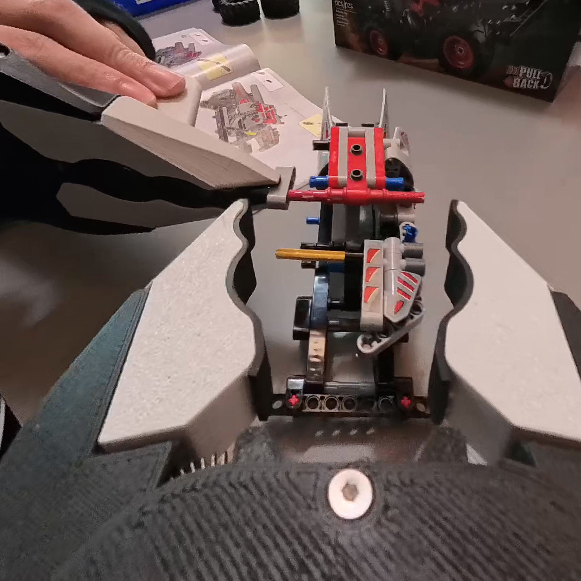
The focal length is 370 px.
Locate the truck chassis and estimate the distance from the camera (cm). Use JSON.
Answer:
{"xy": [348, 294], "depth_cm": 17.7}

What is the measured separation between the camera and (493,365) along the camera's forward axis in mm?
69

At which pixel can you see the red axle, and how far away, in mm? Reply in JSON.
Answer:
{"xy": [353, 196], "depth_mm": 143}

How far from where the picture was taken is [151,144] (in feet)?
0.455

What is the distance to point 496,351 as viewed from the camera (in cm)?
7.1

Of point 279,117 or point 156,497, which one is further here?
point 279,117

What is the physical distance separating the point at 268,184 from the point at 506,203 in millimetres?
185

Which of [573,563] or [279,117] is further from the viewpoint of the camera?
[279,117]

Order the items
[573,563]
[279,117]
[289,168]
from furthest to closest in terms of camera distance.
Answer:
[279,117]
[289,168]
[573,563]

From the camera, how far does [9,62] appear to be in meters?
0.129

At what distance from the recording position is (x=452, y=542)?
0.048 m

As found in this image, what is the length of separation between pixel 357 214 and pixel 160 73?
104 mm

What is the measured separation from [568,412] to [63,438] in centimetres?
8.3

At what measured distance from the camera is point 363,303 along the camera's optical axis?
0.138m

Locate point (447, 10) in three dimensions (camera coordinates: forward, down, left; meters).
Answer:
(0.296, -0.265, -0.147)

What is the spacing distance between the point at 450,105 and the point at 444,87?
1.35 inches

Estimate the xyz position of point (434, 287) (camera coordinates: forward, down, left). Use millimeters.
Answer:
(215, -3, -88)

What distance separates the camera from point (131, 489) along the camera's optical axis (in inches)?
2.48

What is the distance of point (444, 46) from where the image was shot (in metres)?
0.322
